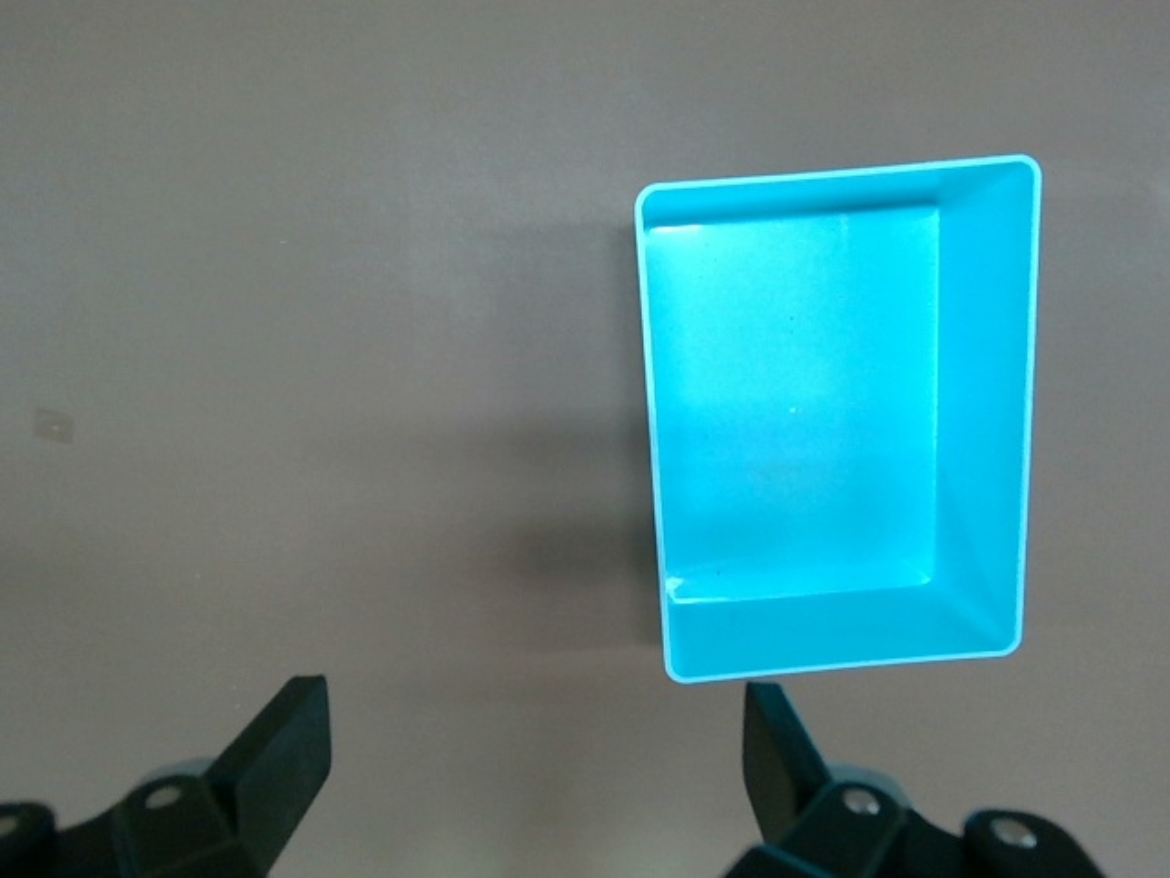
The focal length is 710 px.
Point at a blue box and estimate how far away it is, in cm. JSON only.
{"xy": [838, 319], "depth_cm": 52.8}
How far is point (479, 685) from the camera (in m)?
0.583
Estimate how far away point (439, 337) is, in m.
0.528
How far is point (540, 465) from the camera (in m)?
0.548
